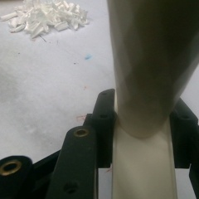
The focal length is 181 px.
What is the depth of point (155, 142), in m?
0.08
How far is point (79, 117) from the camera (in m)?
0.21
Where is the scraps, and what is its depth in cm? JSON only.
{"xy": [47, 16], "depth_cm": 29.6}
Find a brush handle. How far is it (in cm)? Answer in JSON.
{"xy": [158, 54], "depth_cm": 5.1}
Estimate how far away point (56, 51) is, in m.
0.27
